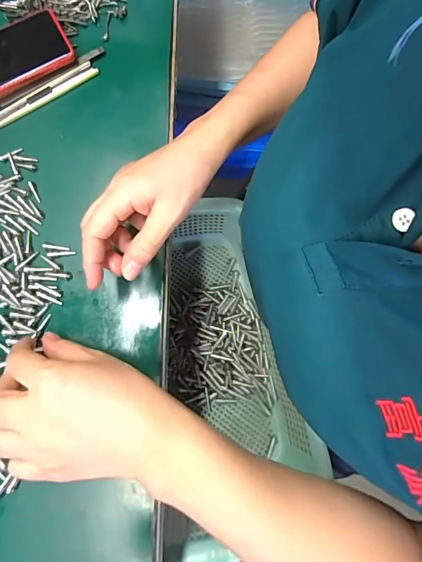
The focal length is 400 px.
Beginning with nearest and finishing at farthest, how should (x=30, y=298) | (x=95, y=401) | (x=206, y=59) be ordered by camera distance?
(x=95, y=401) → (x=30, y=298) → (x=206, y=59)

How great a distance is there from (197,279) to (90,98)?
24.1cm

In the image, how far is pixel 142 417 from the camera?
0.281 m

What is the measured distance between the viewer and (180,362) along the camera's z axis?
0.481 m

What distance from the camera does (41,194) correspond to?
0.365m

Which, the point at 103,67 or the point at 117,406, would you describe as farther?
the point at 103,67

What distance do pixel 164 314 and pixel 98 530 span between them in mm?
150

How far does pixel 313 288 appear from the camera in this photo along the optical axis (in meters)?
0.225

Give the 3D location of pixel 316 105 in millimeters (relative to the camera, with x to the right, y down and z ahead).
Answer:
(63, -107, 223)

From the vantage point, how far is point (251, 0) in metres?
0.691

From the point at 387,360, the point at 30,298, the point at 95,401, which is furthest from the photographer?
the point at 30,298

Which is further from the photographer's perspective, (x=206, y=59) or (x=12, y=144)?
(x=206, y=59)

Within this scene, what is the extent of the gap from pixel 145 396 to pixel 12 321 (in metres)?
0.145

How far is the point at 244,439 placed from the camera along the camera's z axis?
47.3 centimetres

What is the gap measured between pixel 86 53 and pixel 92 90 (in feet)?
0.182

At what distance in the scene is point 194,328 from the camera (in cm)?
47.4

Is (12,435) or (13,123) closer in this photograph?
(12,435)

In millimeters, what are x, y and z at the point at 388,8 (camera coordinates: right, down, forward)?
(100, -152, 193)

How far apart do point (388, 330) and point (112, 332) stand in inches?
8.84

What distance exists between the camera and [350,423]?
22.9 cm

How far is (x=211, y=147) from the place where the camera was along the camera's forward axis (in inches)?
11.46

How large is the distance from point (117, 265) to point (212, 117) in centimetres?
14.0

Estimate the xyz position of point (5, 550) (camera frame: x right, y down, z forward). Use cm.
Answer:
(-14.8, 17.9, 33.7)
